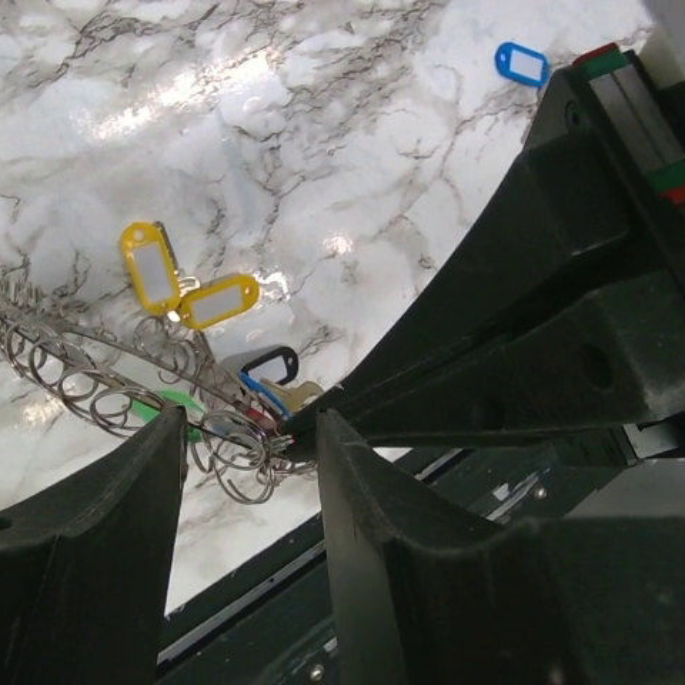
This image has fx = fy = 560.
If you're looking at the blue tag seen at (518, 63) in the image and want to look at the yellow tag seen at (227, 296) next, which way do you shift your gaze, left or right?
left

If the arms must not cross, with one working from the image's left and the other from its right, which object goes to the left arm, the blue tag seen at (518, 63) or the yellow tag seen at (227, 296)?
the yellow tag

